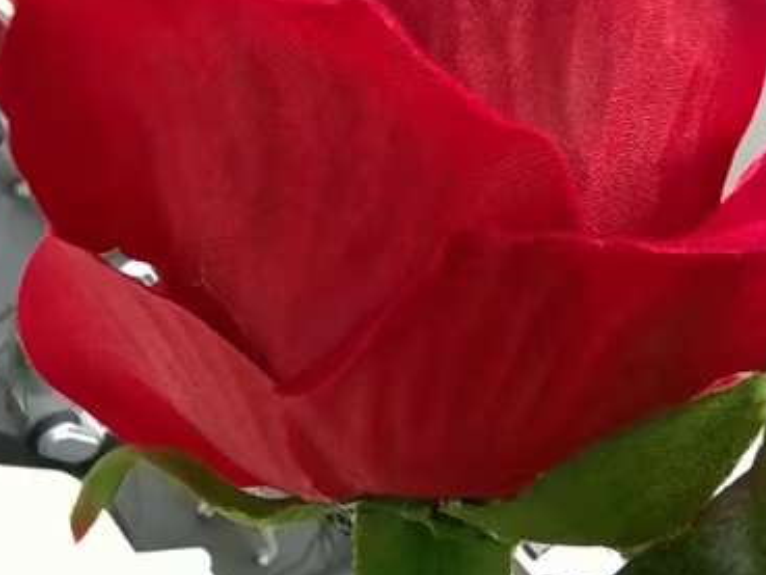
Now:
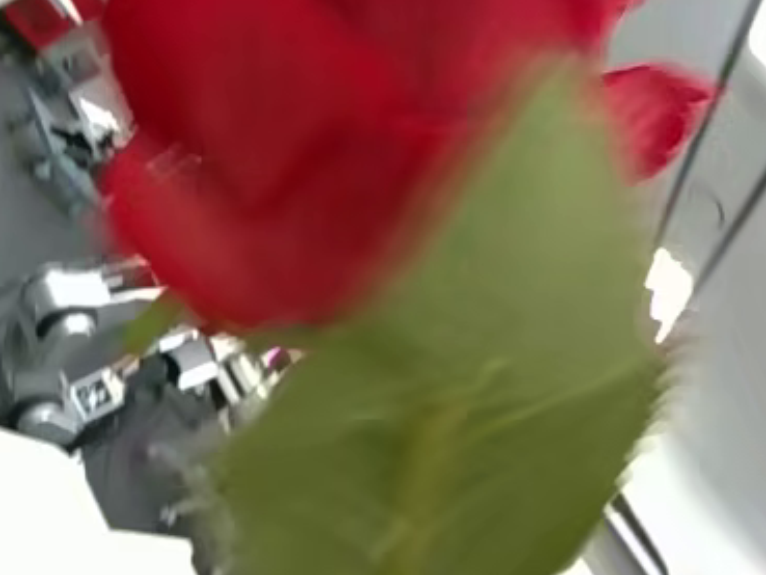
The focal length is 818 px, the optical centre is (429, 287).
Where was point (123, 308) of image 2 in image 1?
hidden
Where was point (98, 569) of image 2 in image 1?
out of view
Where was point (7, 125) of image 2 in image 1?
out of view
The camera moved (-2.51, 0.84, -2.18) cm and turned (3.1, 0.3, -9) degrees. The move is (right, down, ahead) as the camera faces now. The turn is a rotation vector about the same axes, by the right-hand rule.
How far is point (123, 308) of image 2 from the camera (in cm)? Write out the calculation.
Match in image 1: hidden, so can't triangulate
Depth ≈ 199.7 cm
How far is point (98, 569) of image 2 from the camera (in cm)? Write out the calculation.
Match in image 1: out of view, so can't triangulate
Depth ≈ 61.3 cm
